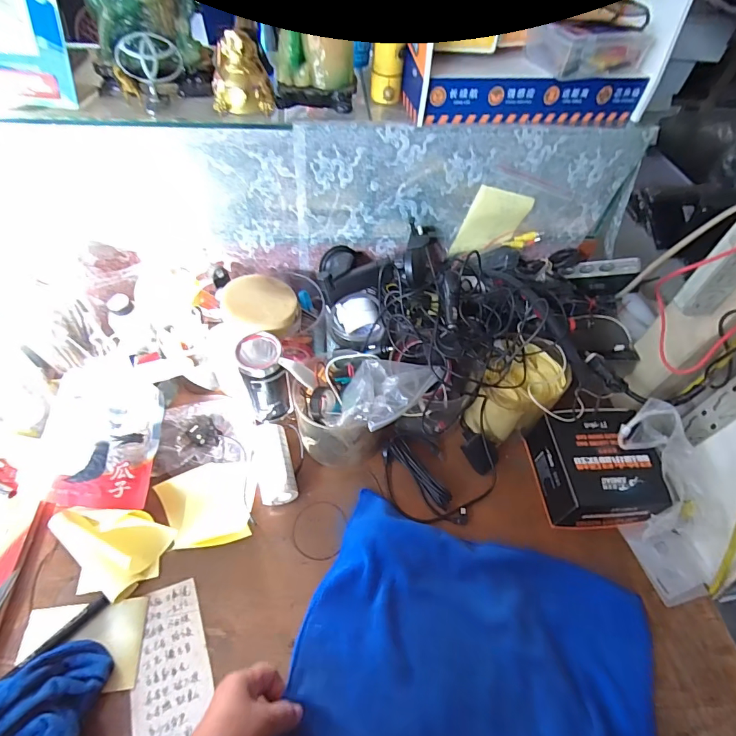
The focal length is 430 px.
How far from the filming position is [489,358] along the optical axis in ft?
1.848

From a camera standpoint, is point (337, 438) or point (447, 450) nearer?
point (337, 438)

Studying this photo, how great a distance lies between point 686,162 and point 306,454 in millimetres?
2164

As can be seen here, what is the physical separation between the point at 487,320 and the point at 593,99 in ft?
1.020

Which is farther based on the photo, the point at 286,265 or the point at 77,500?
the point at 286,265

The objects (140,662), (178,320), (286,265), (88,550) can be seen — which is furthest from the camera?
(286,265)

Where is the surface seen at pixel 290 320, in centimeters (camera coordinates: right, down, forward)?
(-10.7, -6.5, 58.5)

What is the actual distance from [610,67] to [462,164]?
210 mm

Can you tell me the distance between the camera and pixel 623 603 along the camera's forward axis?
51.6 cm

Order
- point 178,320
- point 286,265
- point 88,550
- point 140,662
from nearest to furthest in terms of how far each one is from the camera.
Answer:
point 140,662 → point 88,550 → point 178,320 → point 286,265

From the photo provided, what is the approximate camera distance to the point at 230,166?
536 mm

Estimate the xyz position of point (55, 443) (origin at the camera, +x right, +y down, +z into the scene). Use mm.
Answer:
(-398, 97, 544)

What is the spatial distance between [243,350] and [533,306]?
1.331 ft

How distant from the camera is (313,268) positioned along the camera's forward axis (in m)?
0.671

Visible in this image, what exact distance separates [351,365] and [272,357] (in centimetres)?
11.5

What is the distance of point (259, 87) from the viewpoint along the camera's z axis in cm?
50.1

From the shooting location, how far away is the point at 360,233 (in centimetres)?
63.0

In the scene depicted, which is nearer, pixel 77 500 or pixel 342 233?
pixel 77 500

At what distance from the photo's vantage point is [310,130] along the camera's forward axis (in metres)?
0.515

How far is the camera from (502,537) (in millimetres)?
556

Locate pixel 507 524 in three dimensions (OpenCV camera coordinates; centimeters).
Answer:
(18.6, 20.9, 56.7)

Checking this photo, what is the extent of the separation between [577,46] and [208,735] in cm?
76.2

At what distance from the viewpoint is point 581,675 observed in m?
0.465
